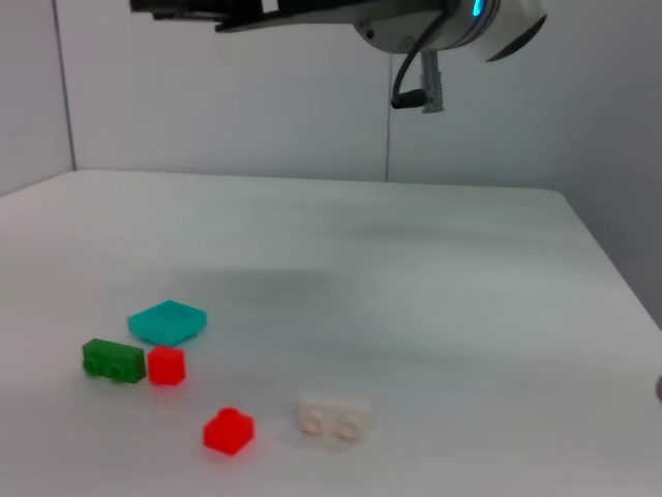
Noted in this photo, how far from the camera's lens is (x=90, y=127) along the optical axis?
30.90 inches

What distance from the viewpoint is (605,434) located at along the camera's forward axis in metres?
0.28

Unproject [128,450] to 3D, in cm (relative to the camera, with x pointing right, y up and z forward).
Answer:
(-8.2, -8.3, 26.6)

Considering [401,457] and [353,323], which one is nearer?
[401,457]

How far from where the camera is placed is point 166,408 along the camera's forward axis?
0.30m

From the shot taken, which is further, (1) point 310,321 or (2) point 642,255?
(2) point 642,255

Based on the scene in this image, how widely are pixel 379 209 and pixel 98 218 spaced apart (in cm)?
26.8

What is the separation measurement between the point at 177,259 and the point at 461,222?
0.26 metres

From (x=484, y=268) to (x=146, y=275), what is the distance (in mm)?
248

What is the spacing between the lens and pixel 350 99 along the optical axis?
741 mm

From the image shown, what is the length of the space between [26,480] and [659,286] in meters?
0.73

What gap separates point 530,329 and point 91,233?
0.37m

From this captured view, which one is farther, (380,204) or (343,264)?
(380,204)

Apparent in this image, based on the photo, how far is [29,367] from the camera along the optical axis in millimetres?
333

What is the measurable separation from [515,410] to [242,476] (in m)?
0.13

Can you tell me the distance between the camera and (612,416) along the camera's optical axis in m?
0.29

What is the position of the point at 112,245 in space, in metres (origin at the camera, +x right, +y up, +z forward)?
(-0.173, 0.006, 0.517)

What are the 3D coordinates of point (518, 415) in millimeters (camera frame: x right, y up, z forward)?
(89, -75, 292)

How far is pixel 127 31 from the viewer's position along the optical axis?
0.74 meters

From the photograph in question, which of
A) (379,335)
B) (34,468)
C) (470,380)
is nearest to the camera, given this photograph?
(34,468)

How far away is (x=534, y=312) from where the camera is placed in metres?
0.40

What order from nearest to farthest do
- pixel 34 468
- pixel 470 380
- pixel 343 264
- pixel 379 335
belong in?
1. pixel 34 468
2. pixel 470 380
3. pixel 379 335
4. pixel 343 264

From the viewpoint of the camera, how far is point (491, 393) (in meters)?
0.31
